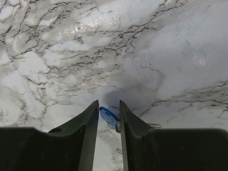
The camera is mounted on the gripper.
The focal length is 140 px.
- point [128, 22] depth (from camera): 12 cm
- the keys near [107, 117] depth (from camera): 16 cm
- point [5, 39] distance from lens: 16 cm
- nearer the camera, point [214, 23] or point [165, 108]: Point [214, 23]
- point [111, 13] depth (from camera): 12 cm
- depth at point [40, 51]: 16 cm
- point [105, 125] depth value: 18 cm
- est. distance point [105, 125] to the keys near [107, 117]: 2 cm
